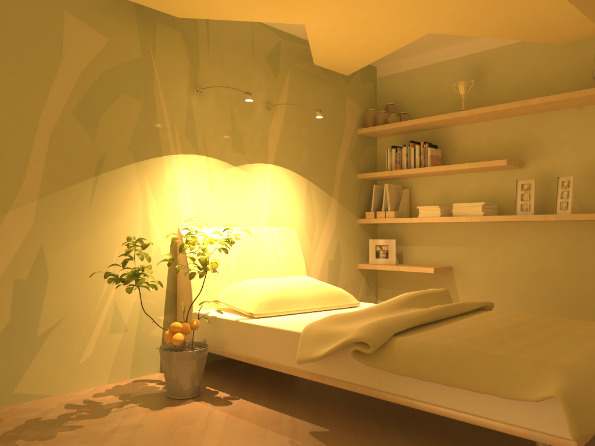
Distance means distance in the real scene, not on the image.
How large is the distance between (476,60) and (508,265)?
1.65 metres

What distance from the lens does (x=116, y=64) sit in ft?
9.77

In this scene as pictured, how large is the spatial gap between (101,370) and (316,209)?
80.3 inches

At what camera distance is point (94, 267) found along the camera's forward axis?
9.41 feet

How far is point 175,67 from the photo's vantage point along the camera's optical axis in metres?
3.26

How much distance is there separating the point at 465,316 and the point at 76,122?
232 centimetres

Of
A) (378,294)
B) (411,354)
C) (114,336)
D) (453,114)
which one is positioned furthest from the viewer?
(378,294)

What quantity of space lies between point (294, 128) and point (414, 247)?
59.0 inches

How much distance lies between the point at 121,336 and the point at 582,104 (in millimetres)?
3374

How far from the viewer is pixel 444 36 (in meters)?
4.06

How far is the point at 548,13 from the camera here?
3.05 metres

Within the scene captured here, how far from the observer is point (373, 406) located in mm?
2539

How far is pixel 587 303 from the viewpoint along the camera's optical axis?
3.56 m

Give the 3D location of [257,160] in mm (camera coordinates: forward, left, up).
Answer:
(3745, 289, 454)

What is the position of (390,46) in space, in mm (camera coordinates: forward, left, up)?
(3586, -645, 1231)

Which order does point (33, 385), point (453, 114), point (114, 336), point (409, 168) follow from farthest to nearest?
1. point (409, 168)
2. point (453, 114)
3. point (114, 336)
4. point (33, 385)

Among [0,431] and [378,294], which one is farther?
[378,294]

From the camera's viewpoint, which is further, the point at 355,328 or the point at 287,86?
the point at 287,86

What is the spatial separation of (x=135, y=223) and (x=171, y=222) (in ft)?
0.79

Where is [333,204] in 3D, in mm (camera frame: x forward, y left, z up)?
(4346, -301, 154)

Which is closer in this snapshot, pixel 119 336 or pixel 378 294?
pixel 119 336

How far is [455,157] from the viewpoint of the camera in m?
4.26

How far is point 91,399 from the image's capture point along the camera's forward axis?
2650 millimetres
